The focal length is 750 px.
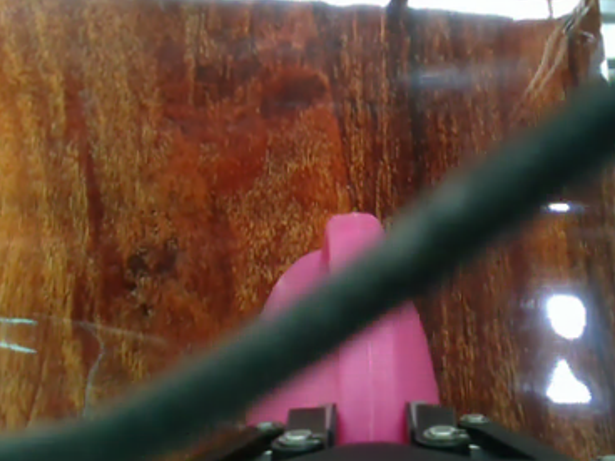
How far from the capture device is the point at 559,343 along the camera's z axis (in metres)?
0.521

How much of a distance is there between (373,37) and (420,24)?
3.9cm

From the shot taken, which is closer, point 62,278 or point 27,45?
point 62,278

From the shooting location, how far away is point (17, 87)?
55.8 centimetres

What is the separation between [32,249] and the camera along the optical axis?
0.532 m

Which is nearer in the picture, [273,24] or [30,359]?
[30,359]

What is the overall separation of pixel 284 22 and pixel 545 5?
207 mm

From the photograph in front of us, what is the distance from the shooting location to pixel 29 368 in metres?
0.514

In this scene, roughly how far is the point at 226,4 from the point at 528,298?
1.030 feet

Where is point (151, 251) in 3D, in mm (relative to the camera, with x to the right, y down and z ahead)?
(-106, 14, 532)

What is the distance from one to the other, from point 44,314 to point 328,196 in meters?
0.204

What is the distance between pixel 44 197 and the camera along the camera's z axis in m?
0.540

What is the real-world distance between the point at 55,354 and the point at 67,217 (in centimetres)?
9.2

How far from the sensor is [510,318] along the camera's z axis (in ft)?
1.720

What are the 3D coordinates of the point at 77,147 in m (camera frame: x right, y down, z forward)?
(-0.160, -0.058, 0.549)

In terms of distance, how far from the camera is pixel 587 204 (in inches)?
21.42

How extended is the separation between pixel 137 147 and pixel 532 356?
1.032ft

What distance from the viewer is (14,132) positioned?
55.1 centimetres

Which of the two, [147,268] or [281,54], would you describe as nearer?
[147,268]

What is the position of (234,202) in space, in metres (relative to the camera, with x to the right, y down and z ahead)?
(-0.051, -0.020, 0.541)

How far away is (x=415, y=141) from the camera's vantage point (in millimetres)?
553
